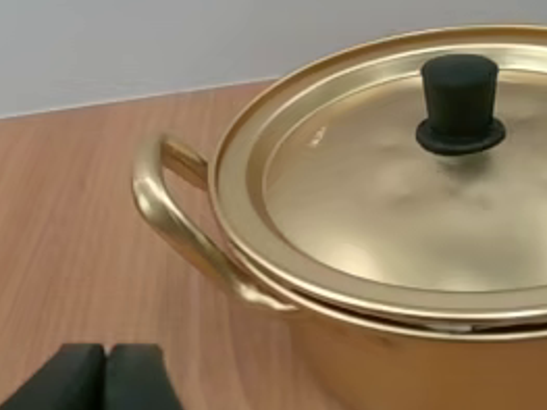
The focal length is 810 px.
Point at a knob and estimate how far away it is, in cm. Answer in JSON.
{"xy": [458, 125], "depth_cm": 25.6}
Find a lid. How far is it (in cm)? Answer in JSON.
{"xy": [496, 175], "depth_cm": 24.6}
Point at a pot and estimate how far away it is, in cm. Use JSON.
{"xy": [481, 217], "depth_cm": 23.4}
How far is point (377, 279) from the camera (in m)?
0.227
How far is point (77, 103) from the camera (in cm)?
51.1
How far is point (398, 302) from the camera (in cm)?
21.3
